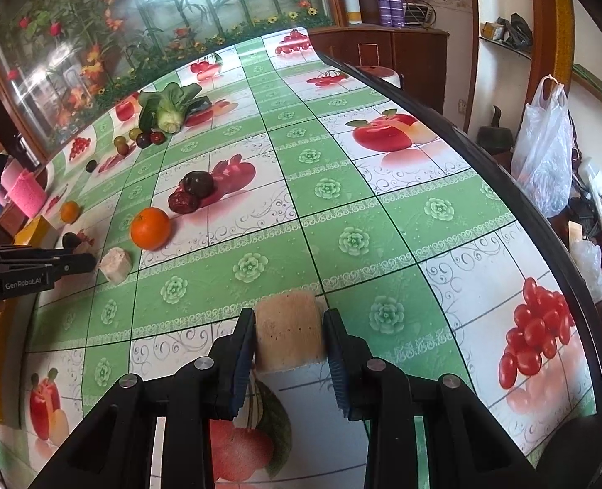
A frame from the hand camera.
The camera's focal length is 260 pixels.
Q: Please verify whether the lens is less than 30cm from the spot at [373, 150]. (yes/no)
A: yes
Q: Using depth, how far is the spot at [483, 299] from the spot at [373, 150]?
A: roughly 15.1cm
Q: How far from the camera would you say the spot at [483, 299] is?
A: roughly 11.7cm
Q: Estimate, in the real 3D scene, the distance from the spot at [370, 355] to the spot at [373, 380].
A: roughly 1.2cm
Q: Estimate the distance between the camera and the spot at [373, 380].
A: roughly 6.9cm
Q: Checking: how far is the spot at [370, 355] from my camera right now?
A: roughly 8.1cm
